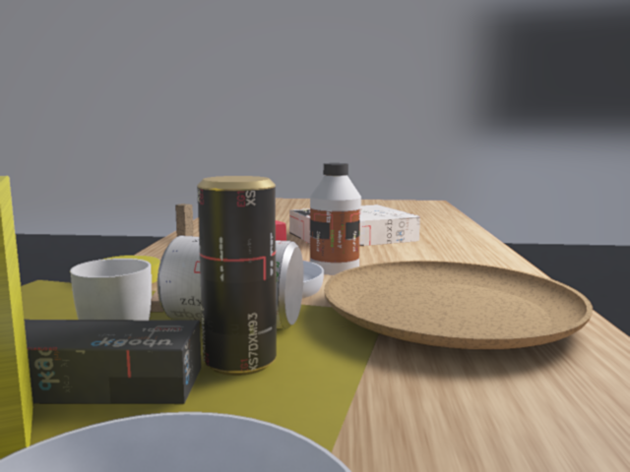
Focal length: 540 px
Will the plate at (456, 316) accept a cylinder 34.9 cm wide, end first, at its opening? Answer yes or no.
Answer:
No.
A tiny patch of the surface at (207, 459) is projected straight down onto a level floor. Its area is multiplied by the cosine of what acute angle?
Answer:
~50 deg.
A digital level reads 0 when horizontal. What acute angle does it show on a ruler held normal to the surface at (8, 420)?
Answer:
~0 deg.
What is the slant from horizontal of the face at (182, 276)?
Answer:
~72 deg.
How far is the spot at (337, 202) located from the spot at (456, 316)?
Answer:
~20.2 cm.
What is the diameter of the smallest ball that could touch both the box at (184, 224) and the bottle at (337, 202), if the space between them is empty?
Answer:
~23.4 cm.
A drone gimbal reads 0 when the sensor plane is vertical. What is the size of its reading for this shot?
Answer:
~11 deg.
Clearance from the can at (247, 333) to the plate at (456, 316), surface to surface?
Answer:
~6.5 cm.
